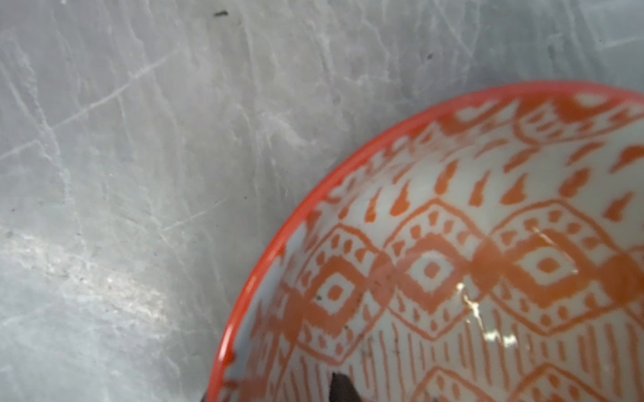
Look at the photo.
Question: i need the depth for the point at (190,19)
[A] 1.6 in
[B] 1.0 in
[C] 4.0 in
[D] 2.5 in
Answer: [C] 4.0 in

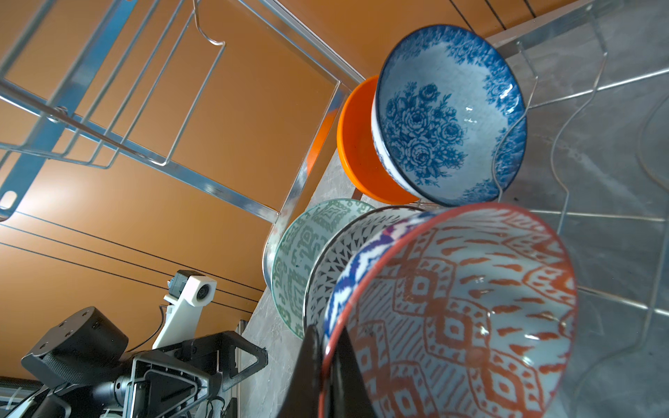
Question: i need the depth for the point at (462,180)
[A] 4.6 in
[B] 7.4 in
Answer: [B] 7.4 in

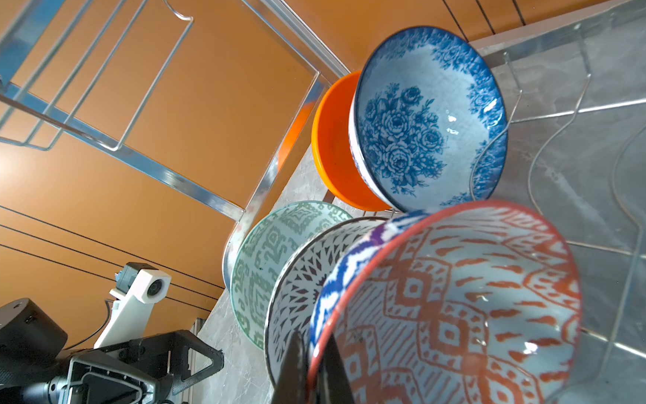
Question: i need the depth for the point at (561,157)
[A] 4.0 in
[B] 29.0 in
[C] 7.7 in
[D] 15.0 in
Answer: [C] 7.7 in

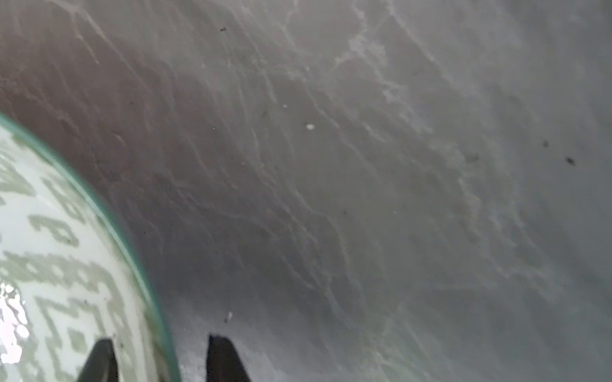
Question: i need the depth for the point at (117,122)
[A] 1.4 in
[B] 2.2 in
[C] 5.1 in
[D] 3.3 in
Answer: [C] 5.1 in

